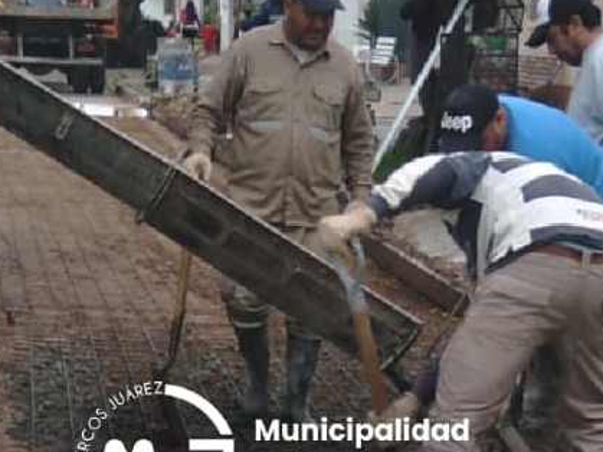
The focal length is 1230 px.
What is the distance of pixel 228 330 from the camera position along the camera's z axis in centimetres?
668

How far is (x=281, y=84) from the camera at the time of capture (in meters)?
4.88

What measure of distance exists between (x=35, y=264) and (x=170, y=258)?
0.97 metres

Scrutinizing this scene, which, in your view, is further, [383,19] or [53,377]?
[383,19]

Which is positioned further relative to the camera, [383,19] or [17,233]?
[383,19]

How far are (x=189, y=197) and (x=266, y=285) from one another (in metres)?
0.42

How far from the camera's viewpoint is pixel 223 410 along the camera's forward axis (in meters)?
5.33

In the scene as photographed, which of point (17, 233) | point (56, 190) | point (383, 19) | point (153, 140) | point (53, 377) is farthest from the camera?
point (383, 19)

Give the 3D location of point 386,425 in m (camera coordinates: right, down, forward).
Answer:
(0.26, 0.62, 3.87)

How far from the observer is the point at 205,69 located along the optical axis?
87.7 ft

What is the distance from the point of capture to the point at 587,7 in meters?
5.08

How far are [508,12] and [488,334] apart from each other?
8328 mm

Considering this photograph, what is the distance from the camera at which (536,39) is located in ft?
17.5

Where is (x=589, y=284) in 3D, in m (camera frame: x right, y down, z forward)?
(0.80, 0.16, 3.48)

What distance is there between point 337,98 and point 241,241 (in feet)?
3.12

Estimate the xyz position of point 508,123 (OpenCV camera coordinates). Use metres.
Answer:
(0.66, -0.33, 3.97)

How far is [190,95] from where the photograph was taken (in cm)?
1800

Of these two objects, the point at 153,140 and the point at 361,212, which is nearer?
the point at 361,212

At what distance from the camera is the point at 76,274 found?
792 centimetres

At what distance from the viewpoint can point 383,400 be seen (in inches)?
163

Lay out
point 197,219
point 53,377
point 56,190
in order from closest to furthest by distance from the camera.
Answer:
point 197,219 → point 53,377 → point 56,190

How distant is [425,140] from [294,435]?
249 inches

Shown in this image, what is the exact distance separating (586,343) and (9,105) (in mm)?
2057
